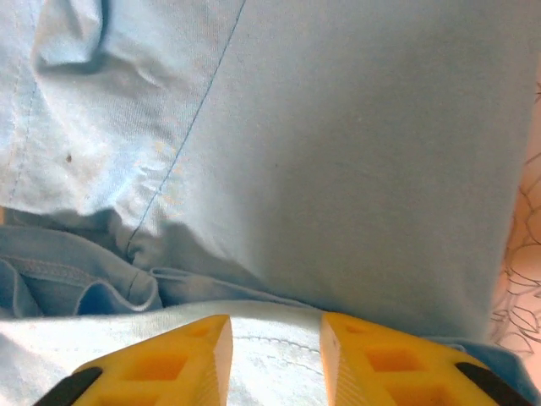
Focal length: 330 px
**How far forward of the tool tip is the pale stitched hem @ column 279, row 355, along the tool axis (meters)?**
0.006

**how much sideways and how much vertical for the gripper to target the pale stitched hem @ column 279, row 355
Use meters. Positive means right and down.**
(+0.001, +0.018)

